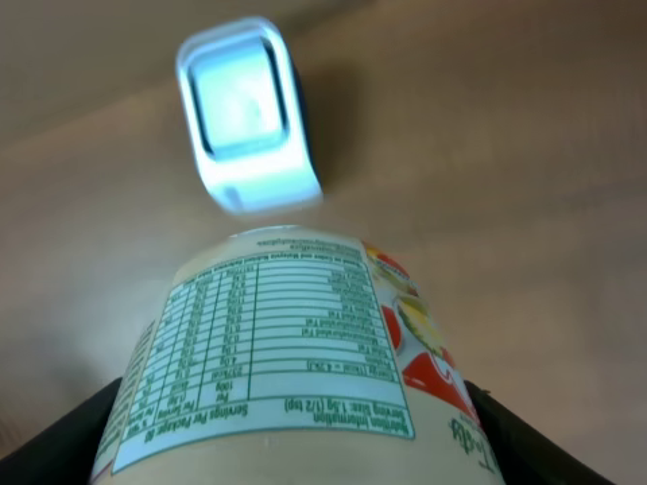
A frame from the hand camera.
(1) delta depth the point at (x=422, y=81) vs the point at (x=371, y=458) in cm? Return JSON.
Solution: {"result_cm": 33.1}
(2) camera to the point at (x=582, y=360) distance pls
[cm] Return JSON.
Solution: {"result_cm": 31.5}
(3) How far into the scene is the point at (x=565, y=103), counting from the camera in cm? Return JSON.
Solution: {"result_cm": 35.4}
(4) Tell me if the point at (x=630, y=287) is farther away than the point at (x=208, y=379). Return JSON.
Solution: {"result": true}
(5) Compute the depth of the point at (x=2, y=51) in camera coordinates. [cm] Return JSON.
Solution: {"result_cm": 35.8}
